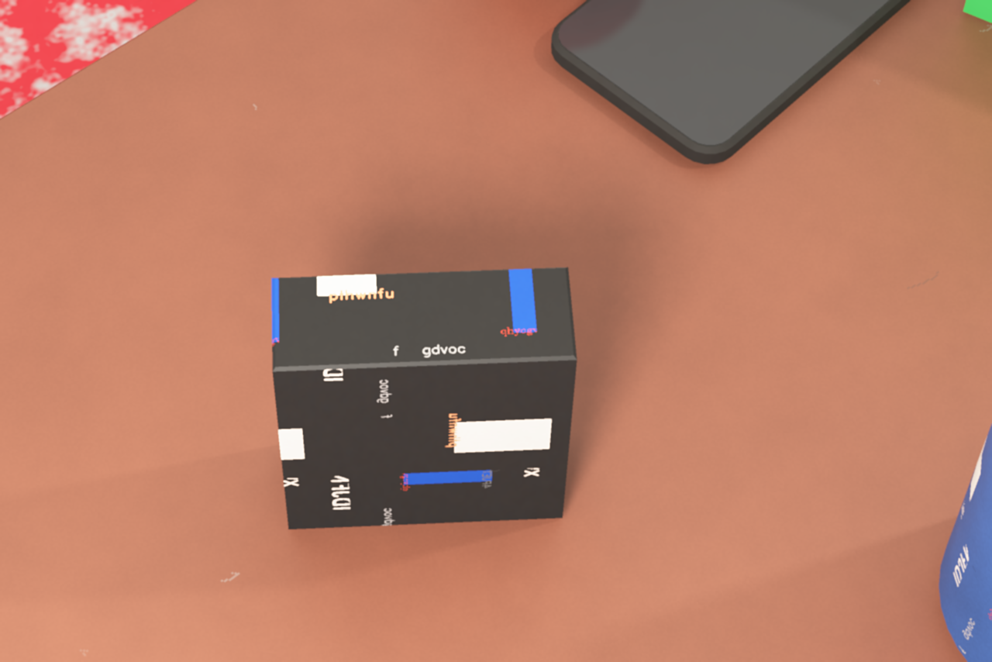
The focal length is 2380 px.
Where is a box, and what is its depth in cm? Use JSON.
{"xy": [423, 396], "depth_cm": 59.2}
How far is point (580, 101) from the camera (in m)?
0.731
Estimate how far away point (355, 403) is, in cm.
59.3
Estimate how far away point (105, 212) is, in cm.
70.3
